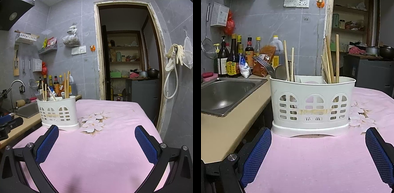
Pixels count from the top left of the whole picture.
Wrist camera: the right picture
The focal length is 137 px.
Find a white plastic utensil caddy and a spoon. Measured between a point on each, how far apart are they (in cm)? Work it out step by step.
White plastic utensil caddy: pixel (313, 107), depth ≈ 27.4 cm
Spoon: pixel (280, 72), depth ≈ 28.4 cm
Offset in the image plane ≈ 10.0 cm
Depth offset = 28.4 - 27.4 = 1.0 cm
Distance = √(offset in the image plane² + depth offset²) = √(10.0² + 1.0²) = 10.0 cm
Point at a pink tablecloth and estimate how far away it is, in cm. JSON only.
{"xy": [316, 176], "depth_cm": 18.9}
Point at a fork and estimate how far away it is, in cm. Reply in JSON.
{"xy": [263, 64], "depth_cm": 27.9}
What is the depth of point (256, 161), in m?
0.08
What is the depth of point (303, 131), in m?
0.29
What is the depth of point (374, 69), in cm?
129.8
